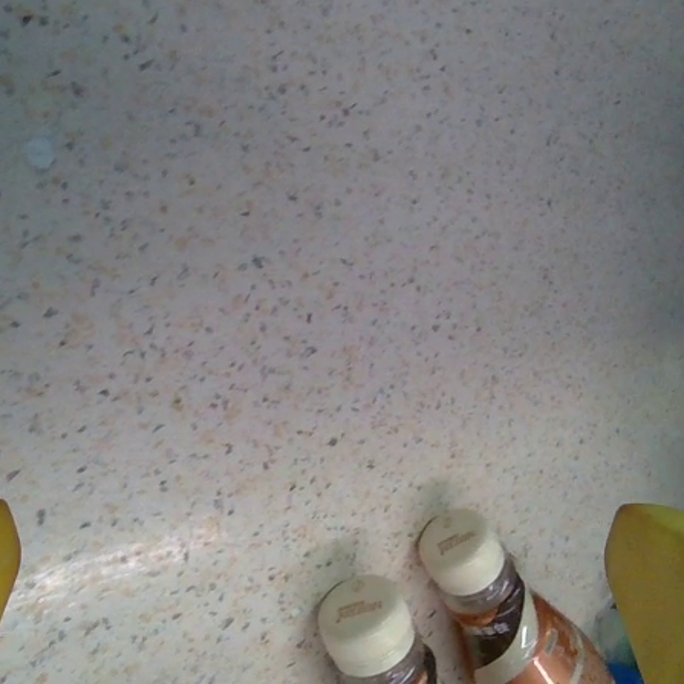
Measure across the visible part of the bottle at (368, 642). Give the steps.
Actual size ≈ 3.0 cm
Endpoints: (332, 659), (411, 622)
Size in the image = √((411 - 332)² + (659 - 622)²) = 87 px
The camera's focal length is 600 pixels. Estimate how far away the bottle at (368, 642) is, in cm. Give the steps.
Depth = focal length × actual size / size in the image = 600 × 3.0 / 87 = 20.7 cm
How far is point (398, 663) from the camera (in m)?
0.202
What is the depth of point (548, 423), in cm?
32.4
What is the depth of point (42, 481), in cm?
15.5
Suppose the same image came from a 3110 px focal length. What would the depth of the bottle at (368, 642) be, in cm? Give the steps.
Depth = focal length × actual size / size in the image = 3110 × 3.0 / 87 = 107.2 cm
